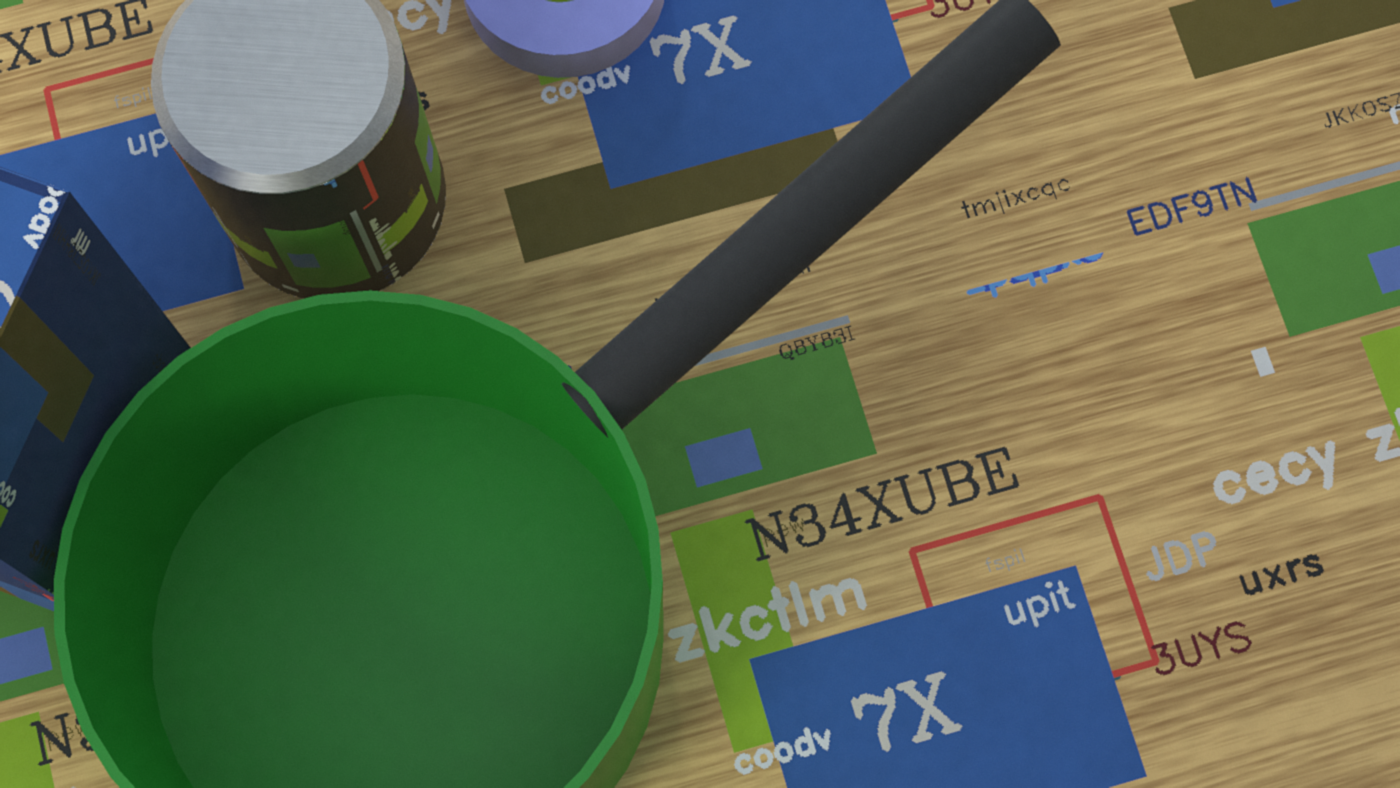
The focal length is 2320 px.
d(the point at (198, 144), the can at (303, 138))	0.030 metres
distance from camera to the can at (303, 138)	0.667 metres
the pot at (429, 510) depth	0.745 metres
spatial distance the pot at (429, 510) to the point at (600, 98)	0.153 metres
